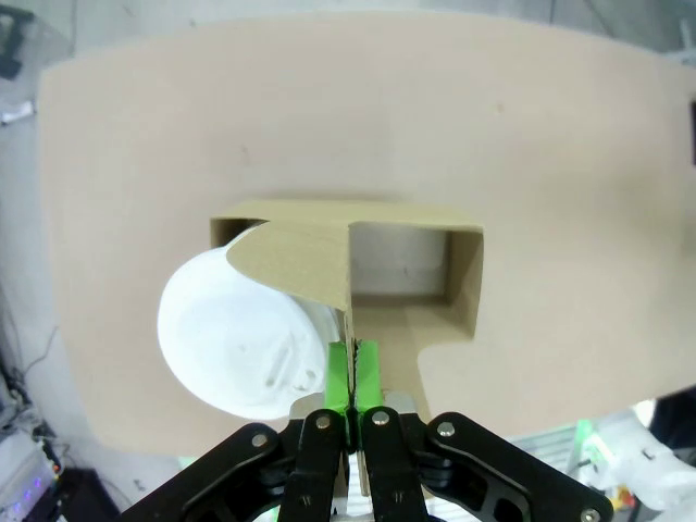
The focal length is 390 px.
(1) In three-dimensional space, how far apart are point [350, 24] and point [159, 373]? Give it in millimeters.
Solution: Roughly 520 millimeters.
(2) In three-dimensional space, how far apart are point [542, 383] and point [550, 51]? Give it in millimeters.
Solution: Roughly 467 millimeters.
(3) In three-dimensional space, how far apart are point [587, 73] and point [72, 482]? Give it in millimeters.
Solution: Roughly 2410 millimeters.
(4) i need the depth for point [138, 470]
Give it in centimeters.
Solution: Close to 156.3 centimeters.
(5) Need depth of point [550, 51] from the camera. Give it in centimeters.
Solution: Estimated at 41.9 centimeters.
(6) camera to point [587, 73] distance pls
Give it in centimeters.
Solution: About 42.5 centimeters from the camera.
